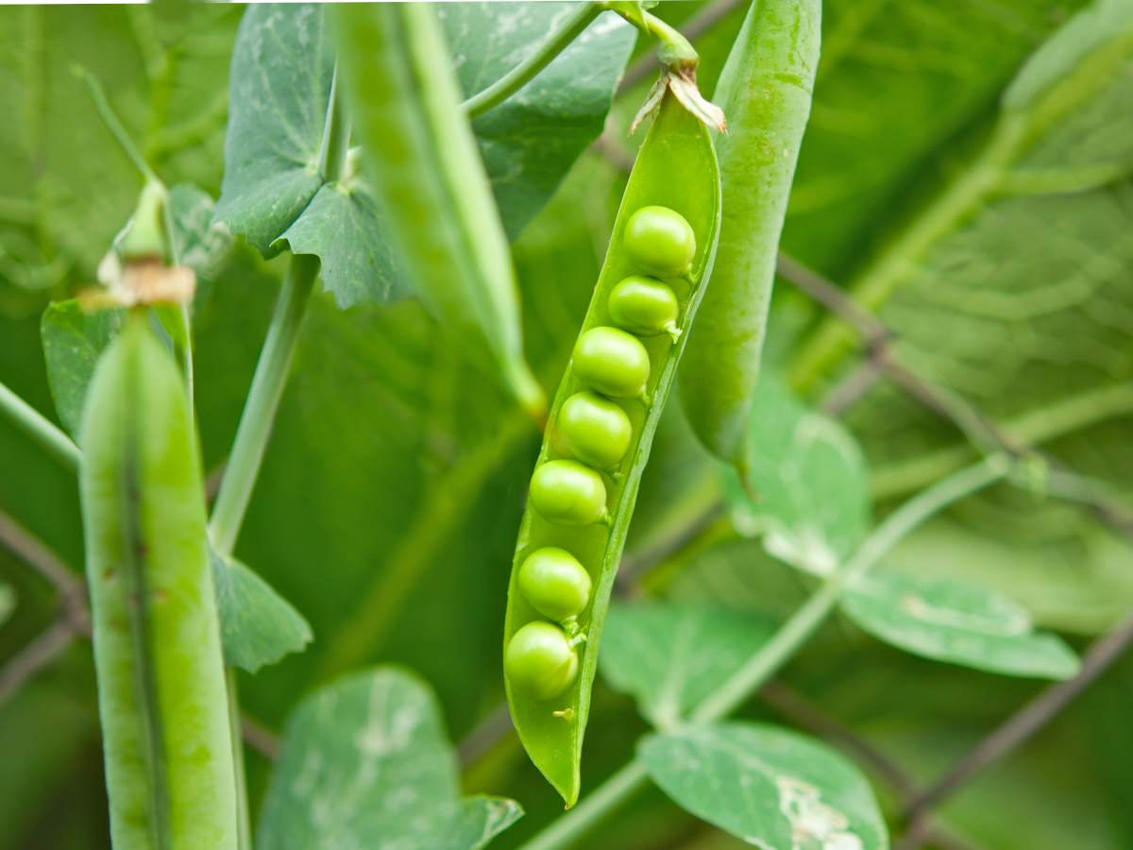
I'd like the distance from the camera to the pea plant leaf @ column 957, row 624. I need it in inches.
10.1 in
I'd like the distance from the camera to the round green pea @ column 540, row 659. I need it in inches.
6.8 in
I'd like the distance from the camera to the green stem @ column 277, row 351. I need it in inches.
7.2 in
I'd like the distance from the camera to the green pea @ column 600, row 427. I need it in inches.
6.8 in
How long is the green pea @ column 600, row 427 at its longest point? I need it in inches.
3.1 in
